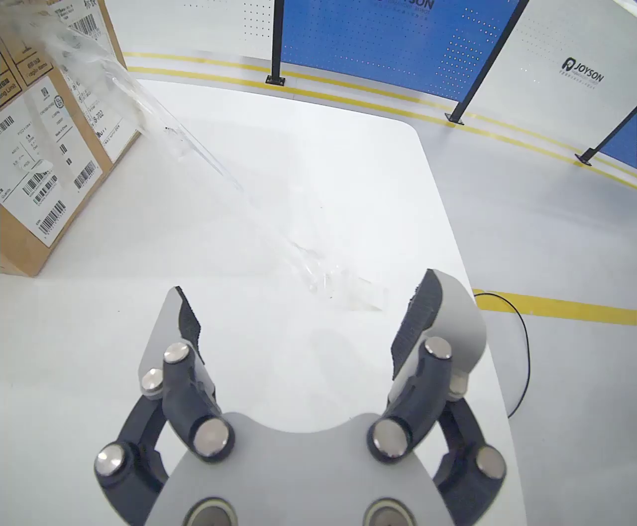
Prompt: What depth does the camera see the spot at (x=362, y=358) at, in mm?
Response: 194 millimeters.

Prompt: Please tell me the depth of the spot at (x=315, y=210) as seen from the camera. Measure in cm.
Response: 27.0 centimeters.

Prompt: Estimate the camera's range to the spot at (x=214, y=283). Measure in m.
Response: 0.210 meters.

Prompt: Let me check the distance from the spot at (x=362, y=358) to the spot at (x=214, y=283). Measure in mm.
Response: 140 millimeters.

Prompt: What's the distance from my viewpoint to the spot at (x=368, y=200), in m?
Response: 0.292 meters.

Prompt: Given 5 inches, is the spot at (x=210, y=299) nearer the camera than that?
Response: No.

